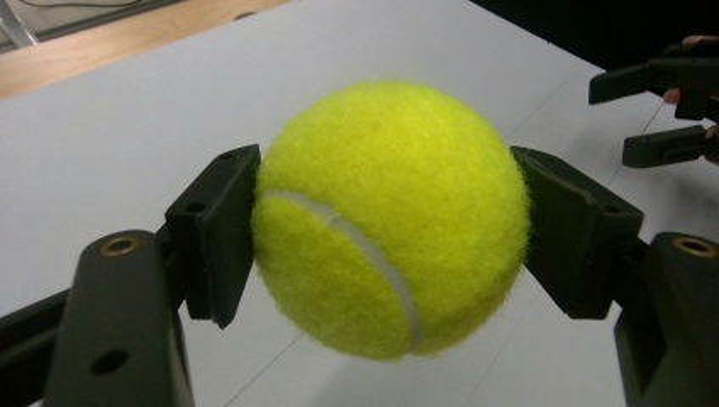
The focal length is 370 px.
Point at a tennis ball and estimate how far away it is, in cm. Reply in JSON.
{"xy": [390, 214], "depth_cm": 7.5}
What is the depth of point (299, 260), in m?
0.083
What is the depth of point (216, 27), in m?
0.385
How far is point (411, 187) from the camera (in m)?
0.075
